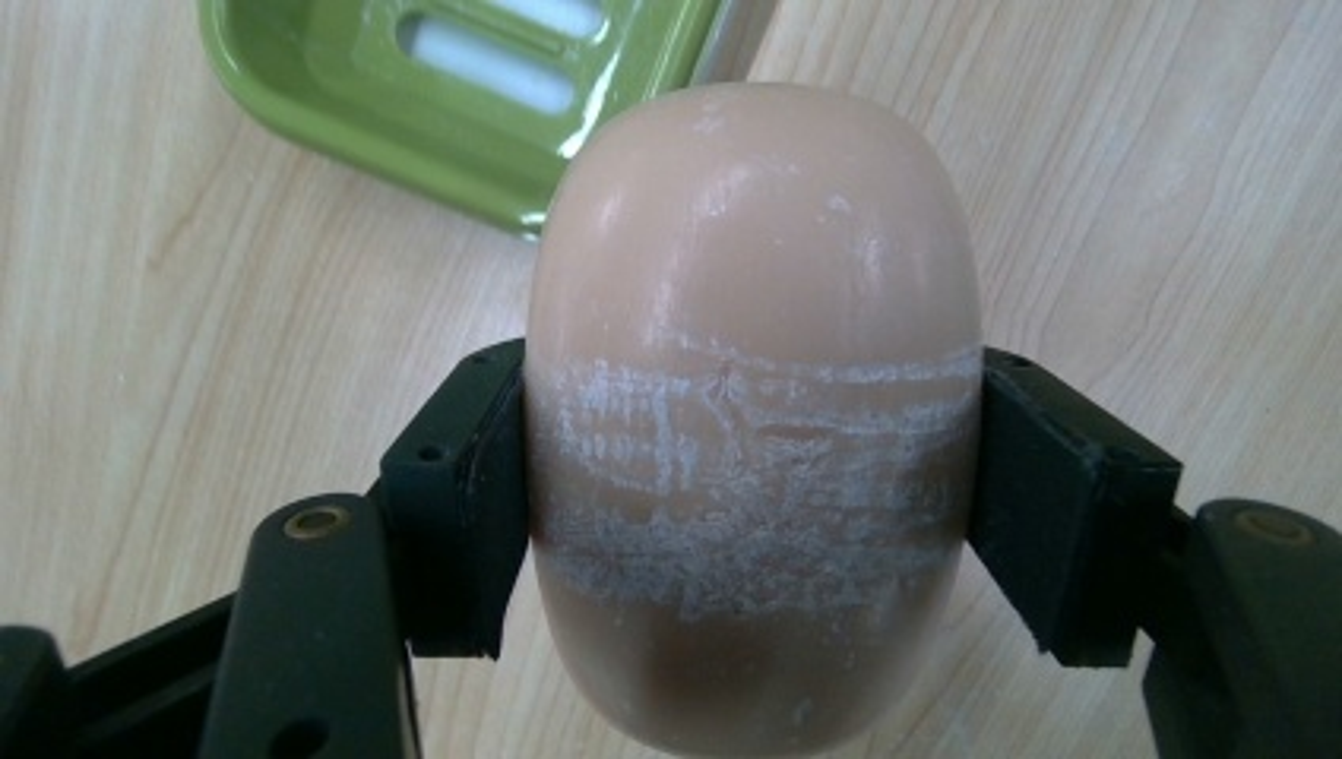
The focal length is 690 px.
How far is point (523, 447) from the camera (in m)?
0.081
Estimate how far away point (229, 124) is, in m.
0.167
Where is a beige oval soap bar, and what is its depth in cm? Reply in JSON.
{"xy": [758, 352], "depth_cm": 6.5}
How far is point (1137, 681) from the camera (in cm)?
17.6
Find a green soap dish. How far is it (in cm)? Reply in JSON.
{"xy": [454, 93], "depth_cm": 15.0}
